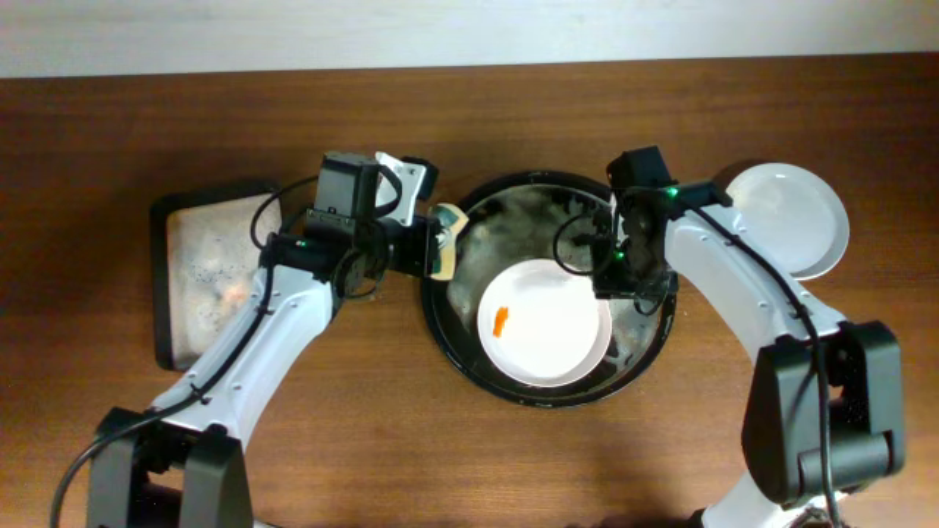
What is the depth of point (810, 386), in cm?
45.7
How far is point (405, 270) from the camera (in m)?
0.755
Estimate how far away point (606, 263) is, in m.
0.805
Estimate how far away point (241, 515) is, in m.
0.462
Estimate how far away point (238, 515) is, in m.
0.457
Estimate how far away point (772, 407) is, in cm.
46.7
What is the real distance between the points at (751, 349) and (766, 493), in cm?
10.7
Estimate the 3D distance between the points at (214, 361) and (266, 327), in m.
0.048
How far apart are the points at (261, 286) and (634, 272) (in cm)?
41.1
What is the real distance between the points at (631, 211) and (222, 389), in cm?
40.8
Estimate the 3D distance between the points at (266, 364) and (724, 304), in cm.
37.2
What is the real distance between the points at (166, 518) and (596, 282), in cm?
51.7
